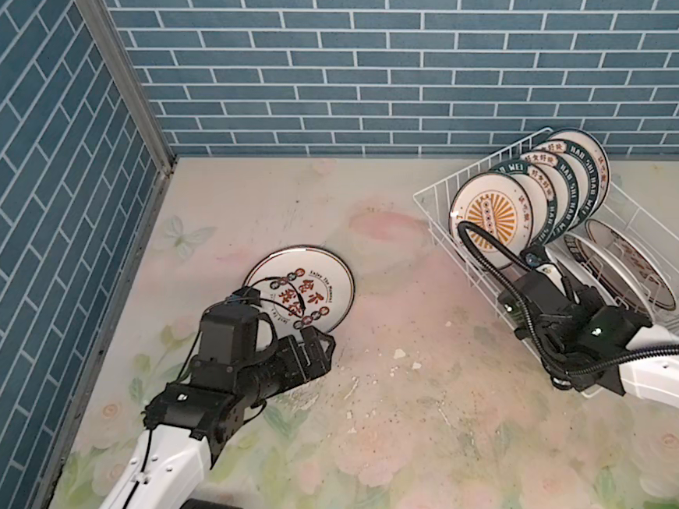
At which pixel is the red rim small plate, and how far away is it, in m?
(601, 158), 1.029 m
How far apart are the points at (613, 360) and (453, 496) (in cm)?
38.2
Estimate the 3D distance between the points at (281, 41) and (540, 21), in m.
0.47
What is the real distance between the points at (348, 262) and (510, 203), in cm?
31.3
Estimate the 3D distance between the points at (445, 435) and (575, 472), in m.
0.20
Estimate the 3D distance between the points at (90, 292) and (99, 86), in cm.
36.7
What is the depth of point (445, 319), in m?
0.99
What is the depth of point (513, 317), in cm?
67.0
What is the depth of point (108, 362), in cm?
94.1
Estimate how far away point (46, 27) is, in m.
0.88
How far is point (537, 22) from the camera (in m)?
1.02
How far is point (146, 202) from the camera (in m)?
1.21
